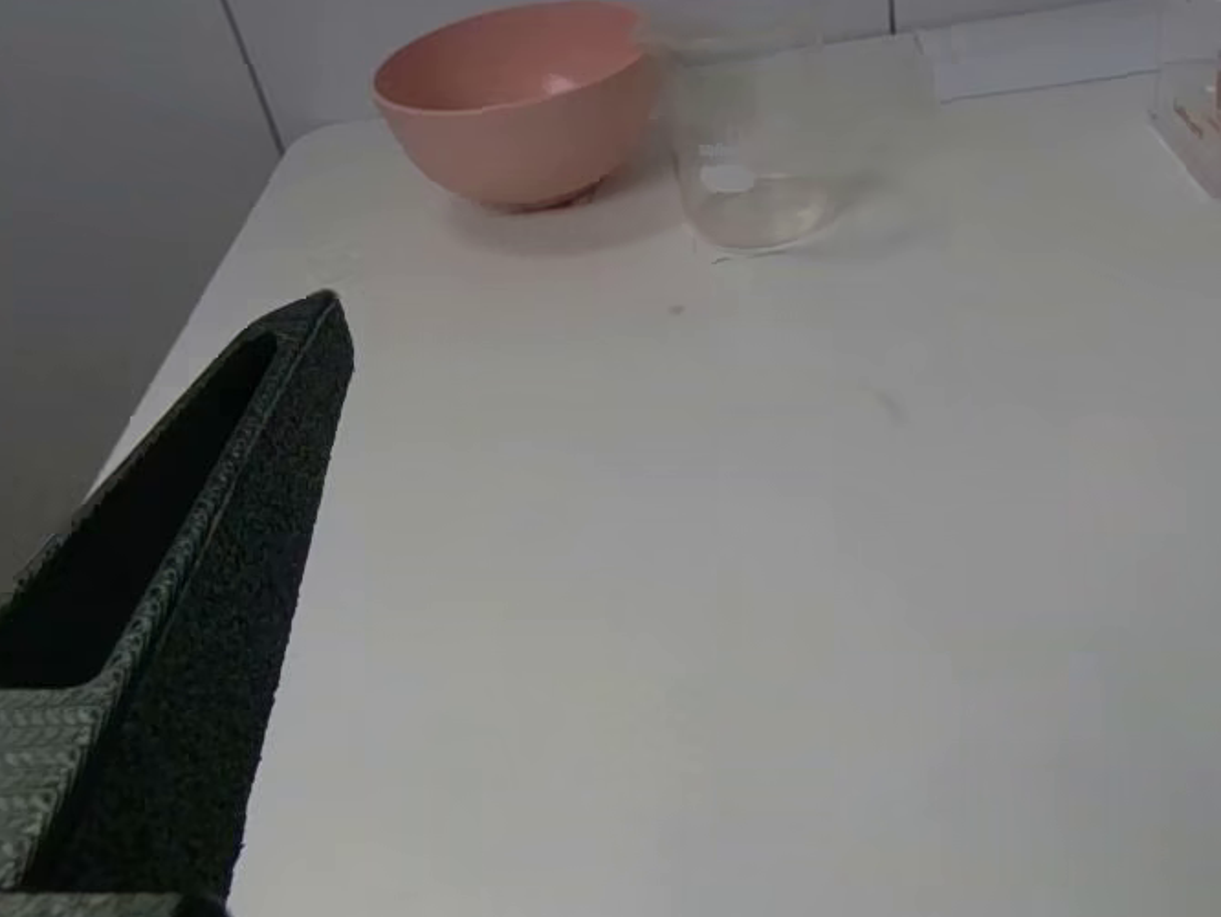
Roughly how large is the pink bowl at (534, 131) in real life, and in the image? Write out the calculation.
Real size ≈ 12.6 cm
Edge pixels: (404, 147), (651, 64)
Apparent size = √((651 − 404)² + (147 − 64)²) = 261 px
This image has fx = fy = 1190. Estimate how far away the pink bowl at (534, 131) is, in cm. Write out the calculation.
Depth = focal length × real size / apparent size = 1190 × 12.6 / 261 = 57.4 cm
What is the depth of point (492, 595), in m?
0.397
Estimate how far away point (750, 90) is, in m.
0.664
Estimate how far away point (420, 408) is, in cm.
48.5
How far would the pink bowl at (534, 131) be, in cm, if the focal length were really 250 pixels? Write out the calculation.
Depth = focal length × real size / apparent size = 250 × 12.6 / 261 = 12.1 cm
